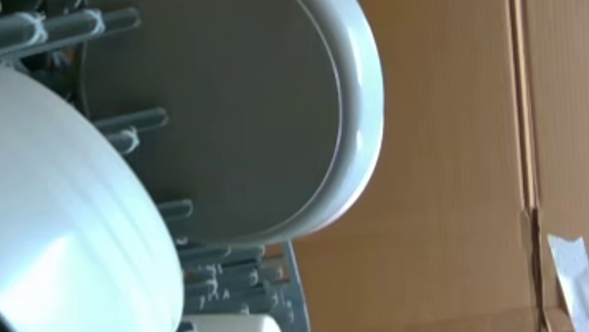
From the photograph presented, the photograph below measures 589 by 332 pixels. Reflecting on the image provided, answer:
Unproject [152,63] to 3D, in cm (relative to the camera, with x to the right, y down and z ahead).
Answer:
(-7.5, -5.4, 28.3)

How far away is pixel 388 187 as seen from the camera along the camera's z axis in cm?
86.4

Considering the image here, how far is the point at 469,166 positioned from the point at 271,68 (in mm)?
653

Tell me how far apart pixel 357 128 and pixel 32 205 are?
0.594 feet

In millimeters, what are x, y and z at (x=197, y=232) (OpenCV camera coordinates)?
(-57, 38, 305)

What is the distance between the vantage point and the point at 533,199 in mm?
853

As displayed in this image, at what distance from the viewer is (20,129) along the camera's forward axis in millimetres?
104

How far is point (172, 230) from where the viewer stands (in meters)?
0.310

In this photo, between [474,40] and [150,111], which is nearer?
[150,111]

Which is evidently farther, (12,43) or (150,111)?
(150,111)

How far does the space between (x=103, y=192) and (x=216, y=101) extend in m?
0.170

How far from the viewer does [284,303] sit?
595 millimetres

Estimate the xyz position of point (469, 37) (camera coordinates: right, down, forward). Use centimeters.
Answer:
(25.2, -18.6, 80.4)

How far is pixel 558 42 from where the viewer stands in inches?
31.47

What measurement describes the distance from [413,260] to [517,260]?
0.536ft

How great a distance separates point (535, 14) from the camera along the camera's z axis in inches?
31.19

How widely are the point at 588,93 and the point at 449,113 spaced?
197 millimetres

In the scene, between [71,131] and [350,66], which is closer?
[71,131]

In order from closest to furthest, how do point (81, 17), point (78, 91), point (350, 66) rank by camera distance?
point (81, 17) → point (350, 66) → point (78, 91)

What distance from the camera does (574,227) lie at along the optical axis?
2.819 ft

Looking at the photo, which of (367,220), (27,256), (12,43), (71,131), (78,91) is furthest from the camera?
(367,220)

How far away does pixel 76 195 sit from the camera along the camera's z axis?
0.104 meters
